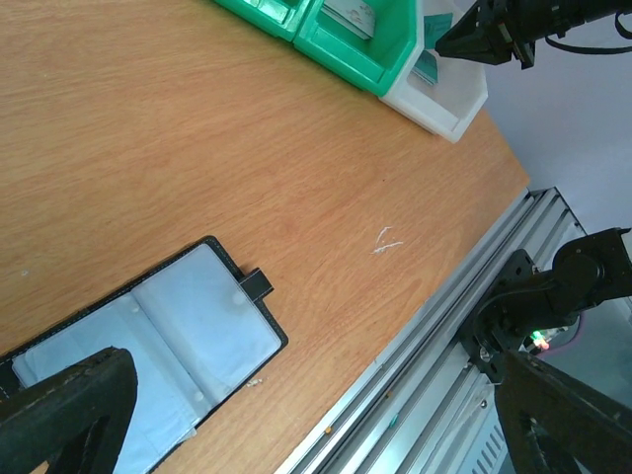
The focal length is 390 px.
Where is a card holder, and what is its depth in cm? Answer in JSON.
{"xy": [196, 326], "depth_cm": 26.2}
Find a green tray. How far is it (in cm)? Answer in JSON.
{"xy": [369, 63], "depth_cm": 41.8}
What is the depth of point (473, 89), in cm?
49.2
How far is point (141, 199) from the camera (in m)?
0.28
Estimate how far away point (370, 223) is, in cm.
39.9
